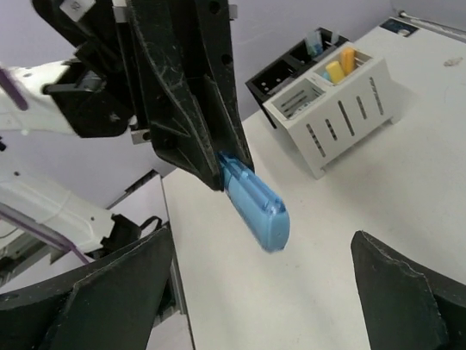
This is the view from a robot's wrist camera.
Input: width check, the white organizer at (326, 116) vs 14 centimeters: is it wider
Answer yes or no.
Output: yes
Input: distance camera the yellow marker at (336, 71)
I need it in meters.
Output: 0.553 meters
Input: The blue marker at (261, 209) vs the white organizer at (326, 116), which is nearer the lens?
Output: the blue marker
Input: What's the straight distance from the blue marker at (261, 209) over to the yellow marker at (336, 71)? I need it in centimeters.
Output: 46.6 centimeters
